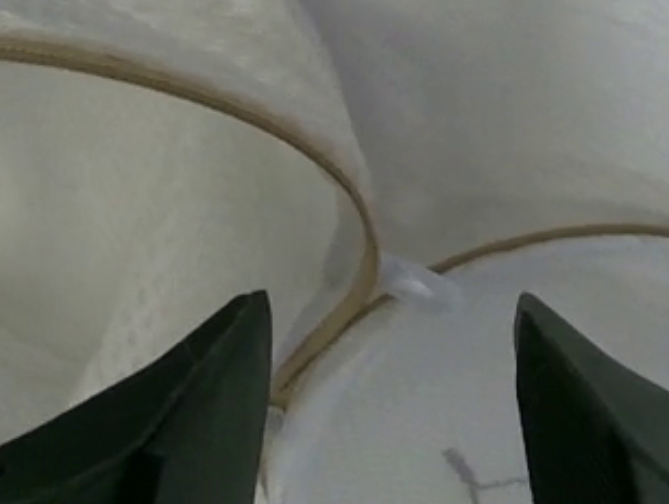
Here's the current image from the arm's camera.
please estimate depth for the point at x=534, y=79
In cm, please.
21.4cm.

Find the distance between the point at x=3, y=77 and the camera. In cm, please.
25.4cm.

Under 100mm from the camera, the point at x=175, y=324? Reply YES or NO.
NO.

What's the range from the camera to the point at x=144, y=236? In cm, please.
24.7cm.

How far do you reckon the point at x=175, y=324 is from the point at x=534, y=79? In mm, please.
116mm.

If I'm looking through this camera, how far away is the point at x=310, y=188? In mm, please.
226mm.

